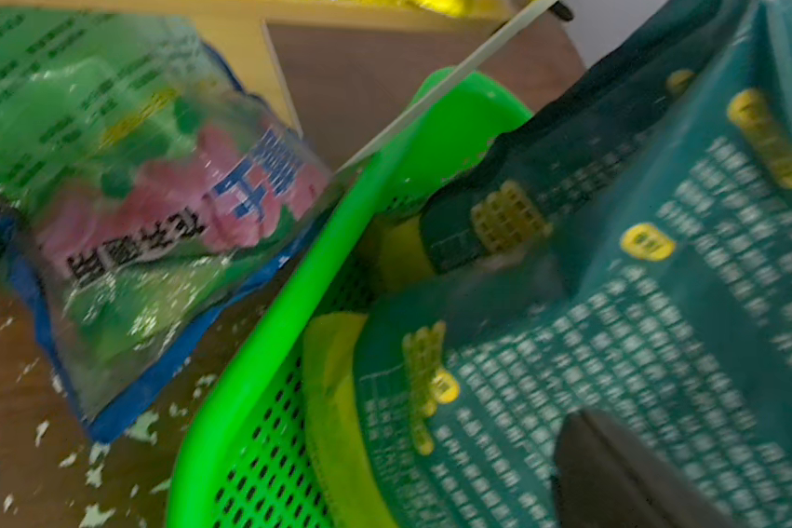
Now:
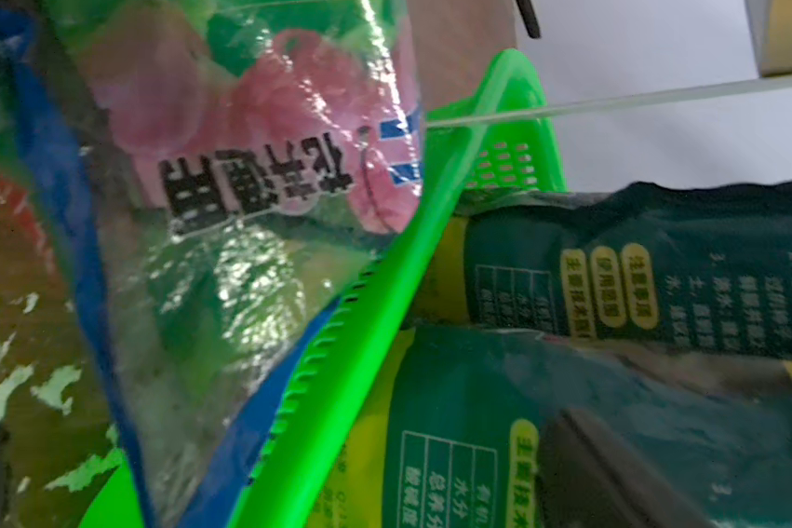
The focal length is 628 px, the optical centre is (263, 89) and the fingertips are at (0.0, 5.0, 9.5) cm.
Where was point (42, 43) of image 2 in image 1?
[19, 226]
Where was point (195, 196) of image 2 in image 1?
[87, 267]
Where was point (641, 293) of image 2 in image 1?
[527, 215]
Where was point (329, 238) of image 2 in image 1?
[184, 263]
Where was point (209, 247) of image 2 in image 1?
[101, 289]
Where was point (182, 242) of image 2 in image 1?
[82, 291]
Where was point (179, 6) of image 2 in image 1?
[80, 178]
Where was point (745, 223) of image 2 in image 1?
[560, 133]
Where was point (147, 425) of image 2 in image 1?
[78, 383]
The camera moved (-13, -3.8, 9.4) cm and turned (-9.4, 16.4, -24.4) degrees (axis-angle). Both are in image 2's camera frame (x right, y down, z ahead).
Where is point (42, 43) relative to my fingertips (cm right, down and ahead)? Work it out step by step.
Same point in image 1: (19, 226)
Lens distortion: small
Without the rotation = (19, 226) rotated by (9.4, -16.4, 24.4) degrees = (-233, -36)
Parallax in x = -233 - 42 = -275 px
Pixels from centre = -233 - 263 = -496 px
Depth = (focal length * move right - pixels from centre * move ahead) / parallax = (628 * (-13) - (-496) * 9.4) / (-275) = (-8164 - (-4662.4)) / (-275) = -3501.6 / (-275) = 12.7 cm
Right of the camera = (x - centre x) * depth / focal length = (42 - 263) * 12.7 / 628 = -4.5 cm
Down from the camera = (y - centre y) * depth / focal length = (43 - 89) * 12.7 / 628 = -0.9 cm
Offset = (right, down, depth) - fingertips = (-4.5, -0.9, 12.7) - (0.0, 5.0, 9.5) = (-4.5, -5.9, 3.2) cm
Between the fingers? no
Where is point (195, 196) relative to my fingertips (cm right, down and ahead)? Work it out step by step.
Same point in image 1: (87, 267)
Lens distortion: small
Without the rotation = (87, 267) rotated by (9.4, -16.4, 24.4) degrees = (-164, 41)
Parallax in x = -164 - 195 = -359 px
Pixels from centre = -164 - 263 = -427 px
Depth = (focal length * move right - pixels from centre * move ahead) / parallax = (628 * (-13) - (-427) * 9.4) / (-359) = (-8164 - (-4013.8)) / (-359) = -4150.2 / (-359) = 11.6 cm
Right of the camera: about -1.2 cm
Down from the camera: about 1.8 cm
Offset = (right, down, depth) - fingertips = (-1.2, 1.8, 11.6) - (0.0, 5.0, 9.5) = (-1.2, -3.2, 2.1) cm
Between the fingers? no
